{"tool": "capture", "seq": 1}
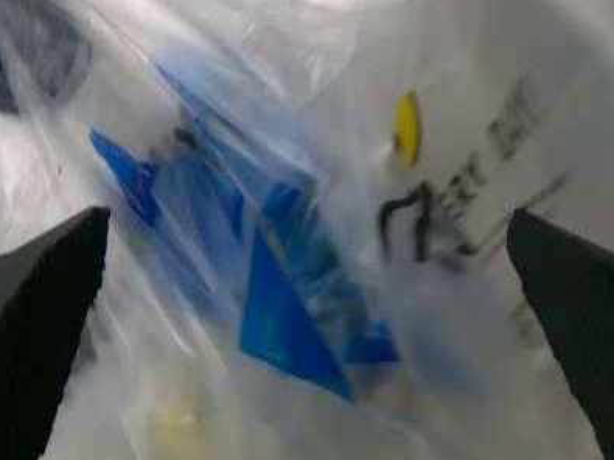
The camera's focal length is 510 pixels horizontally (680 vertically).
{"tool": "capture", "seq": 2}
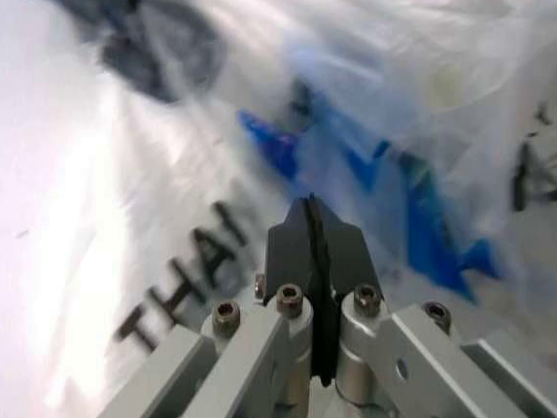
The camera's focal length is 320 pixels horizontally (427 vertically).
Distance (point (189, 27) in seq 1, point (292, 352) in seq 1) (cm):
15
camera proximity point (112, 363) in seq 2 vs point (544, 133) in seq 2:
point (112, 363) in seq 2
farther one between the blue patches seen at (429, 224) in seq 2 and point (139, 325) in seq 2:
blue patches seen at (429, 224) in seq 2
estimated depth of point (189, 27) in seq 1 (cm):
27
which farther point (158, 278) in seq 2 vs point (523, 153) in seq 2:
point (523, 153) in seq 2
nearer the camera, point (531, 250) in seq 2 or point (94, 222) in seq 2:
point (94, 222) in seq 2
